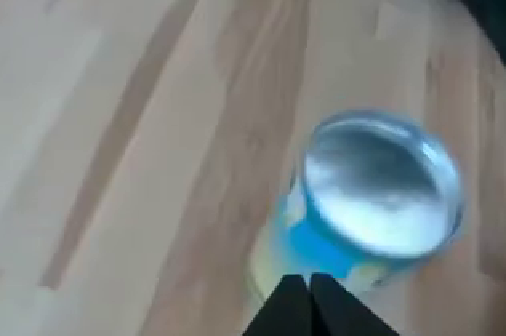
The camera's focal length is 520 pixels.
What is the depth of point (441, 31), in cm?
42.4
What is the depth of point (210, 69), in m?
0.343
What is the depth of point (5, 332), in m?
0.230
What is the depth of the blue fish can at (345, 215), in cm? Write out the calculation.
Actual size ≈ 5.6 cm
Edges: (290, 186), (426, 258)
Size in the image = √((426 - 290)² + (258 - 186)²) = 154 px
Depth = focal length × actual size / size in the image = 520 × 5.6 / 154 = 18.9 cm
